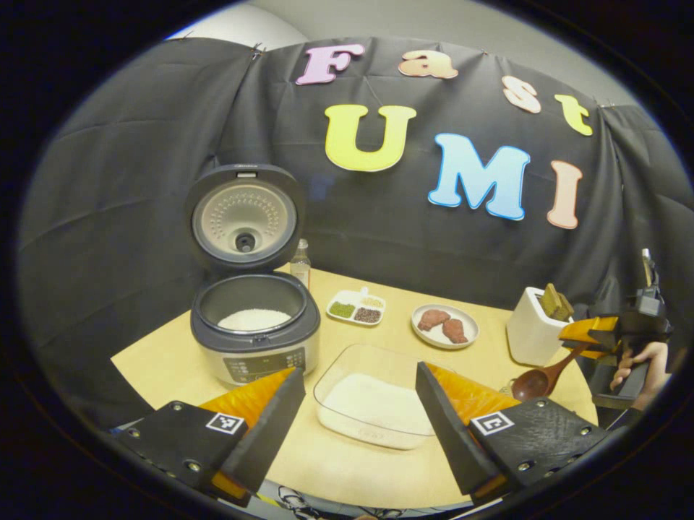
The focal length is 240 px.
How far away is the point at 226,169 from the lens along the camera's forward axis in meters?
0.32

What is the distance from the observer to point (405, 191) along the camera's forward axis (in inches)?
30.67

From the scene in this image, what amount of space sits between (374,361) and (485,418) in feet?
1.48

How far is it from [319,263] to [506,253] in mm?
771

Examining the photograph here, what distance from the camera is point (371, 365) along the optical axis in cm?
45.3

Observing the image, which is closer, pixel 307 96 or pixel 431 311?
pixel 431 311

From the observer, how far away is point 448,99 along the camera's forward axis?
0.60 m

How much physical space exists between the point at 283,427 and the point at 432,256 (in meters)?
0.83

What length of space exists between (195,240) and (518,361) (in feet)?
2.70

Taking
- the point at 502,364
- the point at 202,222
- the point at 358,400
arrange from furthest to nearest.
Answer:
the point at 502,364 → the point at 202,222 → the point at 358,400

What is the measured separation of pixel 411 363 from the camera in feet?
1.52

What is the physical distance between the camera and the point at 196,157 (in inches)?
30.71

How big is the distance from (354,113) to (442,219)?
0.58m

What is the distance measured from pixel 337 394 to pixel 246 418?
35.1 cm

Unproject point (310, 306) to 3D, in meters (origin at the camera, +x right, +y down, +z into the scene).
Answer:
(-0.068, 0.097, 0.413)

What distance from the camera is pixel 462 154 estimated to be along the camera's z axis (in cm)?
67.1

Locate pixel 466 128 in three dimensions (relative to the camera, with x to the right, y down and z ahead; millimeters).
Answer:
(426, -552, 629)

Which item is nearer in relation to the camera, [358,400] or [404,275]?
[358,400]

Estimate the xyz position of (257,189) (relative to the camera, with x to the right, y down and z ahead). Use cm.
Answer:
(-16.5, -14.7, 38.4)

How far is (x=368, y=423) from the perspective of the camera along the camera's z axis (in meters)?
0.28

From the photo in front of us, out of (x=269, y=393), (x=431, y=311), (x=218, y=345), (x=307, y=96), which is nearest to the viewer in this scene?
(x=269, y=393)

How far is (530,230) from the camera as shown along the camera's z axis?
26.46 inches

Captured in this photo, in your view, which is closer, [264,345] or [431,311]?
[264,345]
